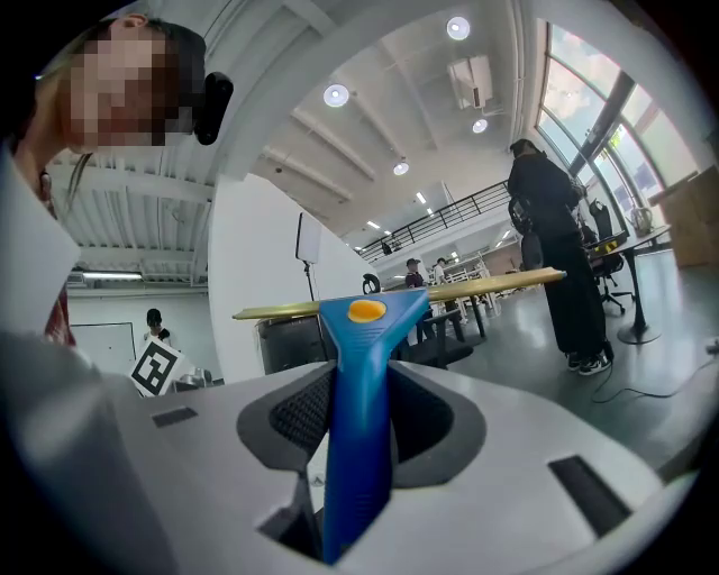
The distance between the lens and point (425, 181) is 5.35 meters.
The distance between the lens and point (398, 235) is 6.63 meters.
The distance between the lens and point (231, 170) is 1.16 meters.
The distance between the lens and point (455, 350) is 1.04 meters.
